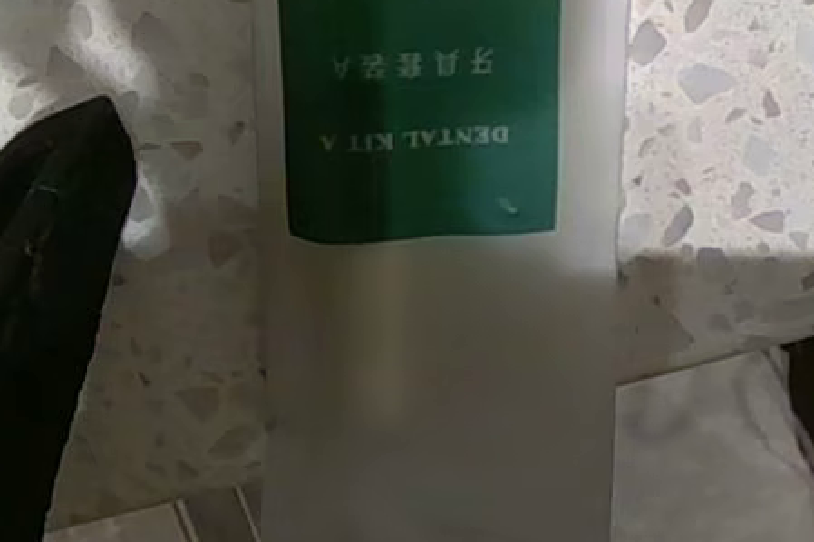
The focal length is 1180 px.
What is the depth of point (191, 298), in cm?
13.4
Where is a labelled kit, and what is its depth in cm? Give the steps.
Pixel: (428, 100)
Edges: (258, 112), (622, 112)
Span in pixels = 622 - 258 = 364 px
Real span ≈ 3.6 cm
Depth = focal length × real span / span in pixels = 1180 × 3.6 / 364 = 11.7 cm
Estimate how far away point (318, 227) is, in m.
0.119
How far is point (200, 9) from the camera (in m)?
0.124
